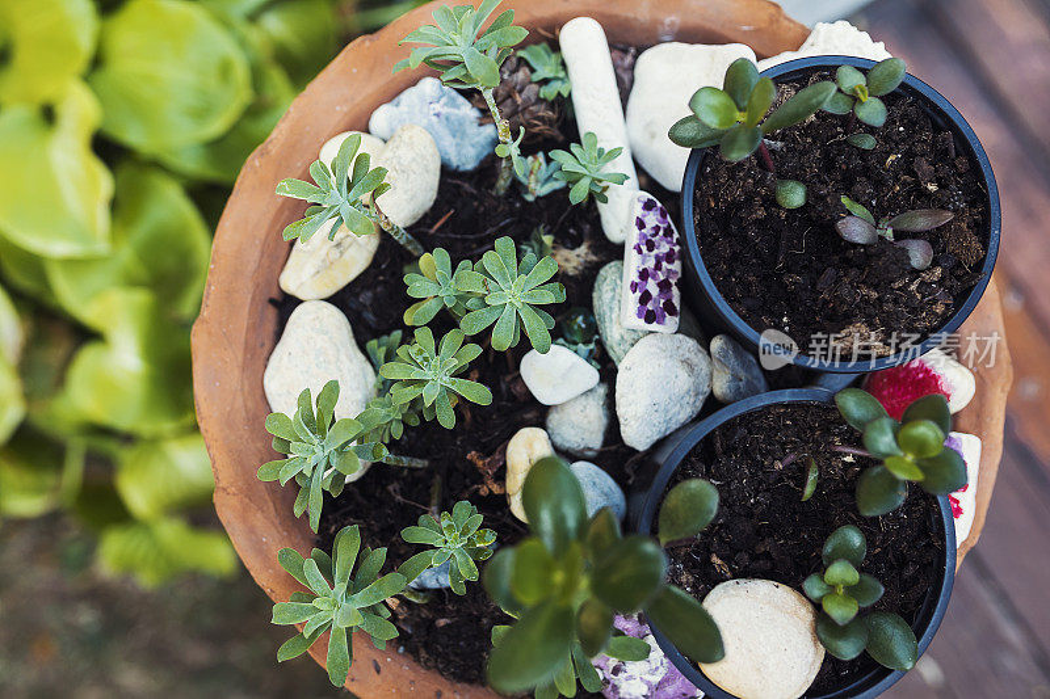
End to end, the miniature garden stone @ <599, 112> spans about 0.079 meters.
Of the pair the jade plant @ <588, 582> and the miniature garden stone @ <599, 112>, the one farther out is the miniature garden stone.
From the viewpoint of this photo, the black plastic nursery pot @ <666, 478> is 0.327 meters away.
